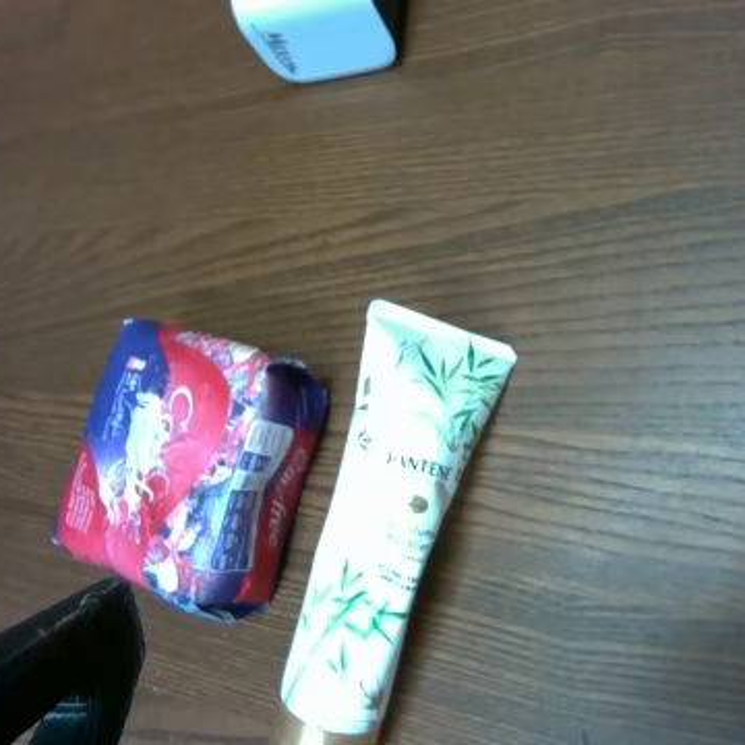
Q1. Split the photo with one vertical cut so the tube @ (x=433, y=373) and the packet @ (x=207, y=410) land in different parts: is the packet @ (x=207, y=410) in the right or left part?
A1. left

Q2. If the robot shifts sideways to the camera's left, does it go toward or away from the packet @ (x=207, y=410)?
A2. toward

